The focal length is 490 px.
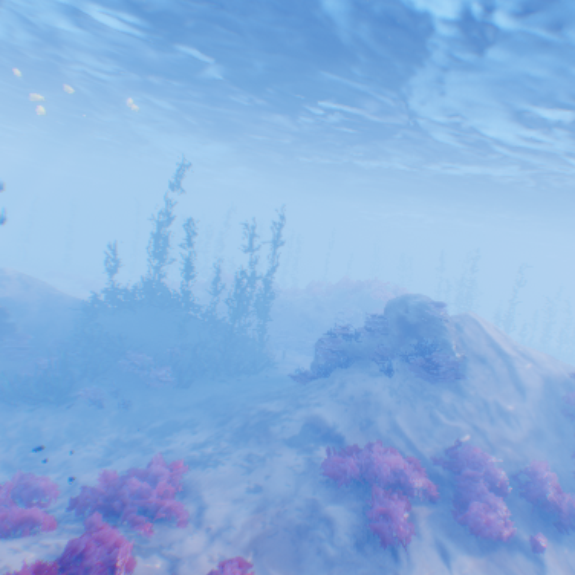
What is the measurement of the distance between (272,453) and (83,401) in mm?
9037

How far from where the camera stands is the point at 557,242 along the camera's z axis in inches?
2410

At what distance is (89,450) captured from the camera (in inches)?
619

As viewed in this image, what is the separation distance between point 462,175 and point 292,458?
85.9 ft

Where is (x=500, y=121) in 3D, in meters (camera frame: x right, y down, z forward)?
(9.41, -7.26, 20.44)

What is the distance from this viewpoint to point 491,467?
37.6 ft

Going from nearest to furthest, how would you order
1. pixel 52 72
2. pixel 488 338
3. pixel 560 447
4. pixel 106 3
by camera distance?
pixel 560 447, pixel 488 338, pixel 106 3, pixel 52 72

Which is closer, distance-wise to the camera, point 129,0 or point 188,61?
point 129,0

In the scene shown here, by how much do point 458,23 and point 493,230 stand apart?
5216 centimetres

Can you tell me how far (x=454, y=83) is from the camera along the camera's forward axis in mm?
17526

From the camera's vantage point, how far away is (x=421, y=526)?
33.3 ft

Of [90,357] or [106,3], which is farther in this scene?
[90,357]

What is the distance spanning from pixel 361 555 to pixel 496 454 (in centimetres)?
505

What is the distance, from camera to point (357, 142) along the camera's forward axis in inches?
1156

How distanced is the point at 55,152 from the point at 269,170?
30.3m

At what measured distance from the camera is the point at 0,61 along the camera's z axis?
27609mm

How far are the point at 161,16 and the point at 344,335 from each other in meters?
12.4

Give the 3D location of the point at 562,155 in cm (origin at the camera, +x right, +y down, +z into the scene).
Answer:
(1407, -676, 2331)

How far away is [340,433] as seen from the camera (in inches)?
520

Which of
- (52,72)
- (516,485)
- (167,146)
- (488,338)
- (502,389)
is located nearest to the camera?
(516,485)

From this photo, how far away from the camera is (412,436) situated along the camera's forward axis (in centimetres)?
1296

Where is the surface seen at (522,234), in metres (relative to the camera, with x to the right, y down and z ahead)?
(30.70, -6.86, 59.89)

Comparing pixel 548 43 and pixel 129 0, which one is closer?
pixel 548 43
